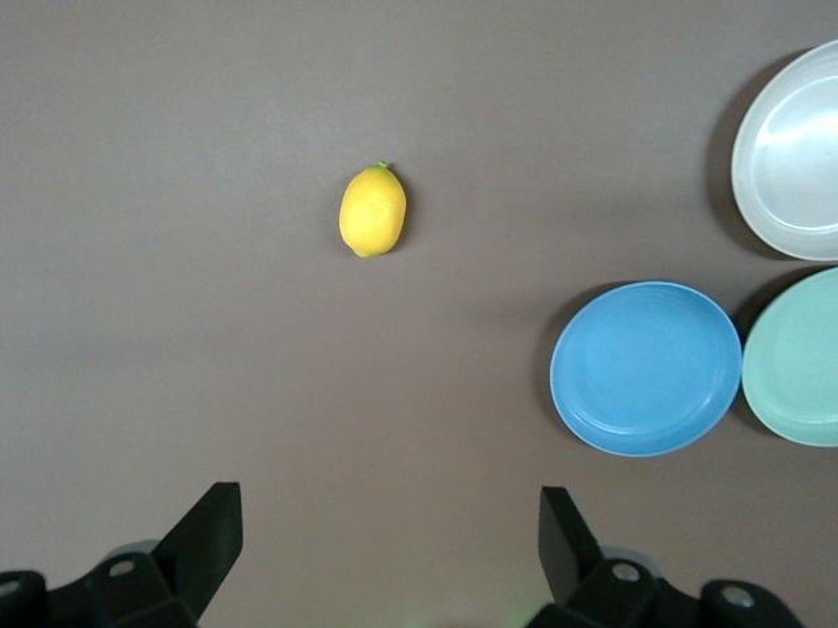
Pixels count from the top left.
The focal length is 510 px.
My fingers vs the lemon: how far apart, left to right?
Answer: Left 3.6 cm
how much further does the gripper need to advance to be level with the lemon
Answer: 32.1 cm
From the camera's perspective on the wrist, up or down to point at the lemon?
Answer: Up
